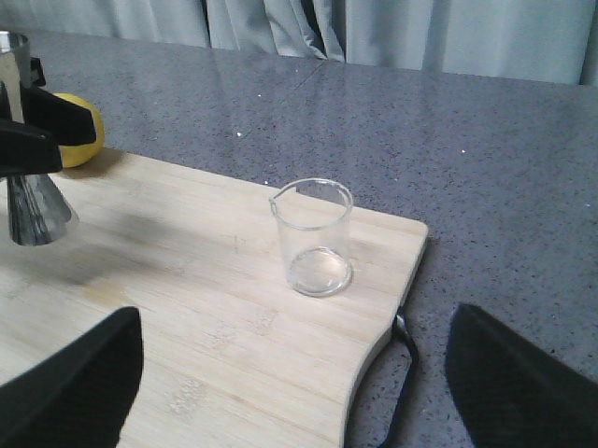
Q: The surface at (485,15) and the surface at (487,413): which is further from the camera? Answer in a sentence.
A: The surface at (485,15) is deeper.
Q: The surface at (136,401) and the surface at (501,427): which is further from the camera? Answer in a sentence.
A: The surface at (136,401) is deeper.
Q: The surface at (493,163) and the surface at (288,119): which is further from the camera? Answer in a sentence.
A: The surface at (288,119) is deeper.
Q: how far apart the surface at (487,413) and the surface at (493,163)
Tell me briefly.
A: Straight line: 37.1 cm.
Q: Let me know whether the surface at (145,205) is farther from the camera than 20 cm. (Y/N)
A: Y
Q: Judging from the image, how far is the surface at (501,427) from the surface at (145,205)? Tell me briefly.
A: Close to 34.0 cm.
Q: Estimate the distance that separates the surface at (288,119) and the surface at (136,401). Tell me briefly.
A: Roughly 36.1 cm.
